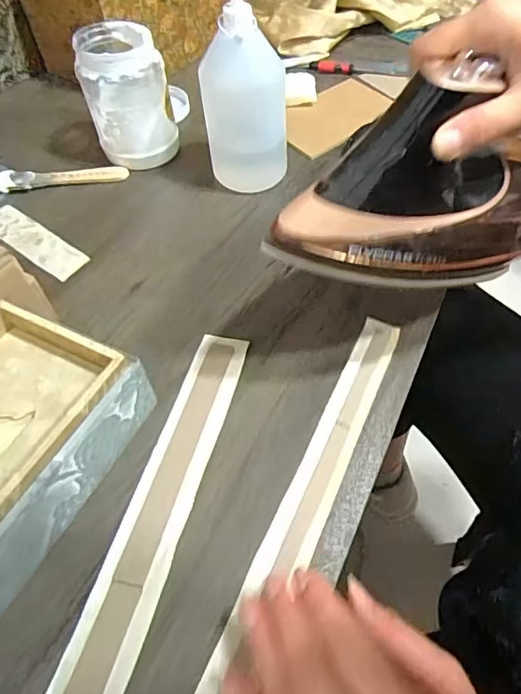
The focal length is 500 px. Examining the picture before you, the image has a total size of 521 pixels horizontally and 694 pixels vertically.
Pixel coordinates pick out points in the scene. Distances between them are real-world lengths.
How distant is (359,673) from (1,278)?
308 mm

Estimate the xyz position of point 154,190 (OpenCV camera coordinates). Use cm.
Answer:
(-10.5, -16.5, 51.8)

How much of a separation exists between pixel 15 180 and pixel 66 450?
12.46 inches

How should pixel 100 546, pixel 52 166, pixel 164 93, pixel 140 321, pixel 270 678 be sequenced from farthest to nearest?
1. pixel 52 166
2. pixel 164 93
3. pixel 140 321
4. pixel 100 546
5. pixel 270 678

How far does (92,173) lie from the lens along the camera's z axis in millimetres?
517

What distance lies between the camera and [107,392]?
1.089 ft

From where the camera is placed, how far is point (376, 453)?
36.4 centimetres

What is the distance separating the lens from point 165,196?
51.4cm

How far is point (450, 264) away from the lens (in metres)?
0.30

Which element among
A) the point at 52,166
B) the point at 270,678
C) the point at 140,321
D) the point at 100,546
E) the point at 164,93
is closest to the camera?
the point at 270,678

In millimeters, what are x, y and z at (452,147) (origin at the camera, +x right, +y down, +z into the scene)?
(102, -107, 239)

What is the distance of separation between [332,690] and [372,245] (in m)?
0.21

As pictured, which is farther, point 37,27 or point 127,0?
point 37,27

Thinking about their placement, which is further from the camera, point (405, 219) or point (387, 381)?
point (387, 381)

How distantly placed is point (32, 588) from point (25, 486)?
77mm

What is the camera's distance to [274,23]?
0.63 meters

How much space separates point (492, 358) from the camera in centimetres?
54.6

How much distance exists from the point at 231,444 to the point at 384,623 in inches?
5.69

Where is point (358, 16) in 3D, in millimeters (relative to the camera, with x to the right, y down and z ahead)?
(137, -474, 629)

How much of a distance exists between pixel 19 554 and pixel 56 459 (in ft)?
0.16

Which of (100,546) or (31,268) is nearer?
(100,546)

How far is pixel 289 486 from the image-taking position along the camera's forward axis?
1.170ft

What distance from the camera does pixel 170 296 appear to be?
1.463 ft
